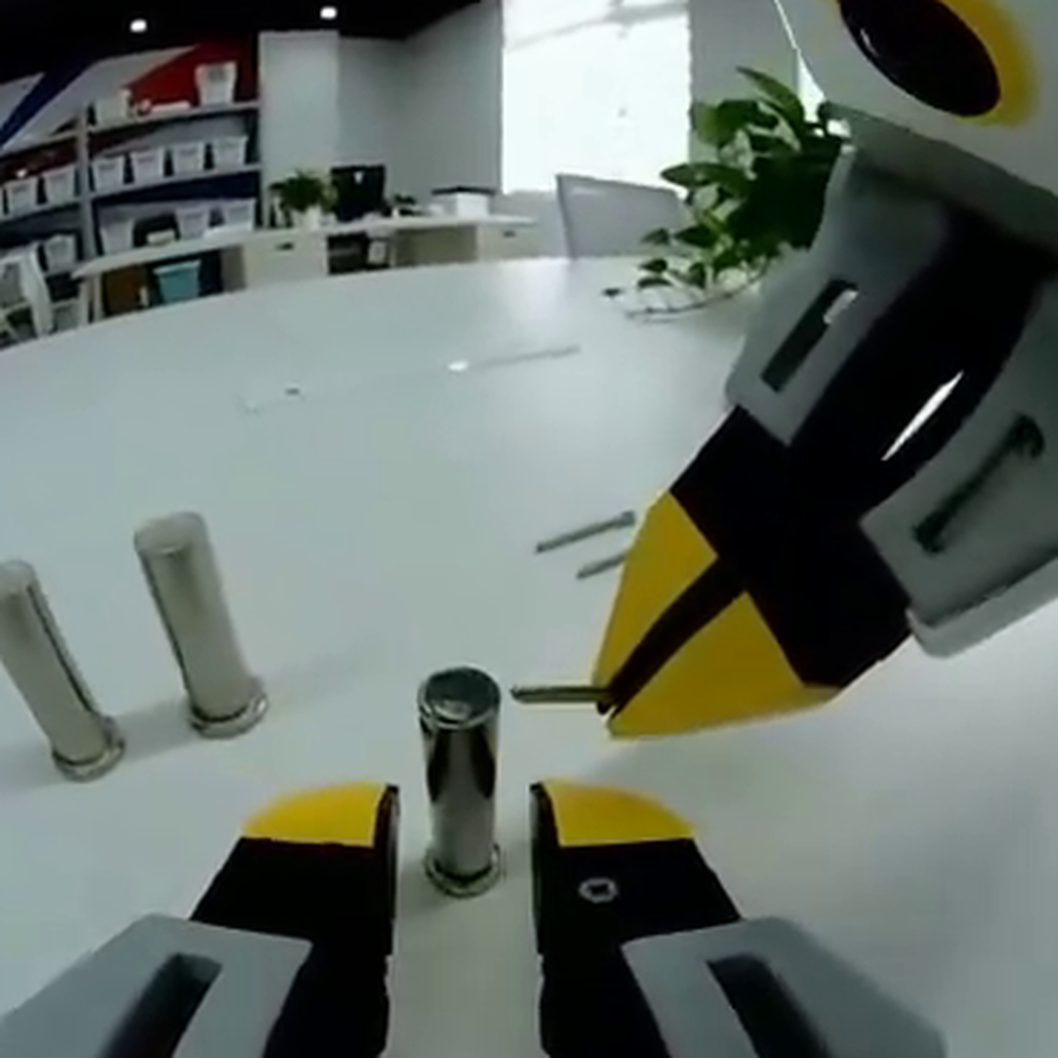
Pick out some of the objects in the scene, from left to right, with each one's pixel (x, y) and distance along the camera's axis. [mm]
1. white storage bin: [21, 195]; 3279 mm
2. white storage bin: [58, 184]; 3381 mm
3. white storage bin: [107, 170]; 3499 mm
4. white storage bin: [147, 164]; 3630 mm
5. white storage bin: [187, 158]; 3778 mm
6. white storage bin: [215, 84]; 3683 mm
7. shiny metal cylinder: [224, 696]; 159 mm
8. white storage bin: [227, 152]; 3929 mm
9. green potted plant: [304, 195]; 2791 mm
10. black computer monitor: [358, 193]; 3202 mm
11. shiny metal cylinder: [458, 710]; 94 mm
12. gray office chair: [601, 218]; 1260 mm
13. green potted plant: [756, 193]; 606 mm

